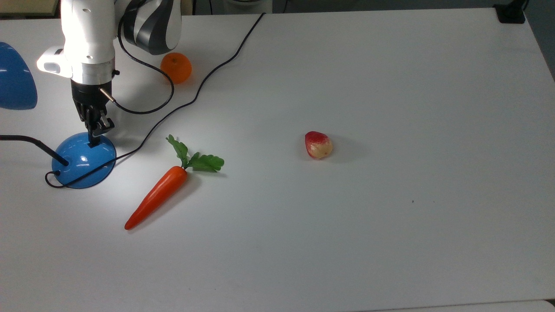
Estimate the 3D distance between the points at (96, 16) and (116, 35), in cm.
10.3
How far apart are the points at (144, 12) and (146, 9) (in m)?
0.007
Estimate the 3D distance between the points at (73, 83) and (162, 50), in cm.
18.3
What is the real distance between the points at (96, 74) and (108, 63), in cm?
3.0
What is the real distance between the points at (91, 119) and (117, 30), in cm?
19.9
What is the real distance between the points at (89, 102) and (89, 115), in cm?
4.6
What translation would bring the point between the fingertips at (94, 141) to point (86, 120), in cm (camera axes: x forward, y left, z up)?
-4.8, -0.6, 4.3
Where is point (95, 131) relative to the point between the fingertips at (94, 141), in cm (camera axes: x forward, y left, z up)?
-5.6, -2.8, 1.9
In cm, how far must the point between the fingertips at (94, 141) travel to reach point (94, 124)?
6.8
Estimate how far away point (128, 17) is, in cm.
71.6
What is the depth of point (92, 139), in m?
0.861
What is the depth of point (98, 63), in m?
0.712
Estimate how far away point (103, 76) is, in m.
0.733
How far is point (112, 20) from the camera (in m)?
0.684
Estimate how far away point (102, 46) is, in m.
0.696
